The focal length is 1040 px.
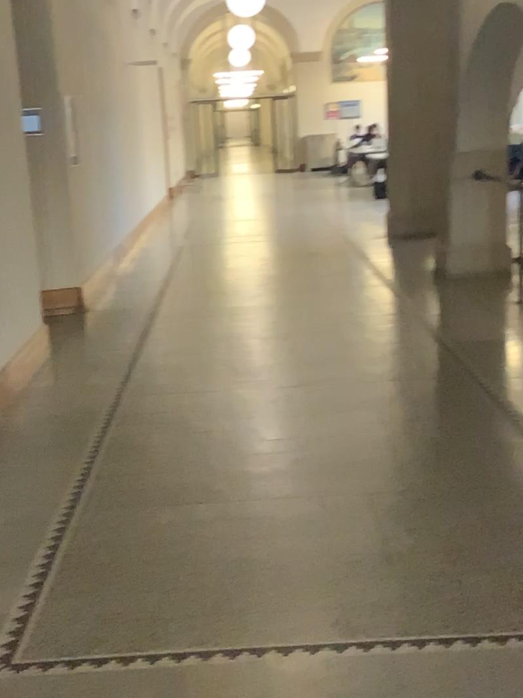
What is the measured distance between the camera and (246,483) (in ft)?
14.6

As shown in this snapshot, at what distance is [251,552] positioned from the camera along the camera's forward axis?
12.4 ft

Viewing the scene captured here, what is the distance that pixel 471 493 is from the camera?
4.23 metres

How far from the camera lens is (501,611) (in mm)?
3253

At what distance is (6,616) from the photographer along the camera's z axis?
11.0ft

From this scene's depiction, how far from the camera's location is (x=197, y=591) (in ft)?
11.5

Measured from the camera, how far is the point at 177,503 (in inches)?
169
